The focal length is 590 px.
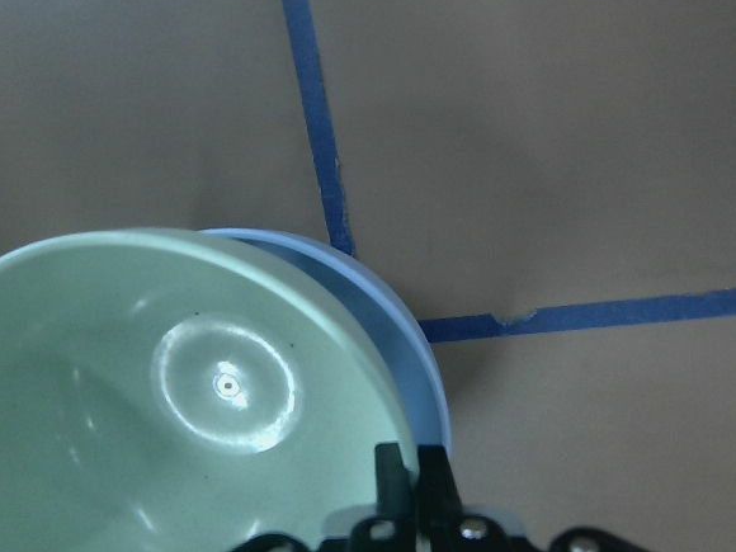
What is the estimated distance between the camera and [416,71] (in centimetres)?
21.4

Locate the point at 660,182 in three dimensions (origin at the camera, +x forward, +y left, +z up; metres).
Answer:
(0.205, -0.102, 0.033)

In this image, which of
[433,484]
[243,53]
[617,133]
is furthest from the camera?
[243,53]

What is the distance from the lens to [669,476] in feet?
0.758

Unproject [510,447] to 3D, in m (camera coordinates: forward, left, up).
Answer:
(0.243, -0.058, -0.070)

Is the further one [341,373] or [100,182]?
[100,182]

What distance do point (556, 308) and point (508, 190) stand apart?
49mm

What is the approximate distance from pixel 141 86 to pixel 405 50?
109 mm

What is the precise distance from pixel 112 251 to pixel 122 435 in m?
0.079

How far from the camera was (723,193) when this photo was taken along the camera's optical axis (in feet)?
0.660

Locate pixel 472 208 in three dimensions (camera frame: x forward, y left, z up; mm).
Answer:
(222, -39, 25)

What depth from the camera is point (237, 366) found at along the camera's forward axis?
22.2 cm

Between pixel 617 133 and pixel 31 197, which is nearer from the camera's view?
pixel 617 133

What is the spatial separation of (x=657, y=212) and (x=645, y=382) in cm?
6.5

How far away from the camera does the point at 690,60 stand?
19.3 cm

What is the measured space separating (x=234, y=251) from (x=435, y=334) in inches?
4.22

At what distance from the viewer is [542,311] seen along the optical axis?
0.739 ft

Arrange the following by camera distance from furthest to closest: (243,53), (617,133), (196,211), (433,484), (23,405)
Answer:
1. (196,211)
2. (243,53)
3. (617,133)
4. (23,405)
5. (433,484)

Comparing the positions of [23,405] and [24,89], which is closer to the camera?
[23,405]

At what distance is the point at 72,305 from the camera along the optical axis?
17.7 cm

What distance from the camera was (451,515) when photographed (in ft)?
0.395

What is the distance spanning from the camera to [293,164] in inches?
9.18
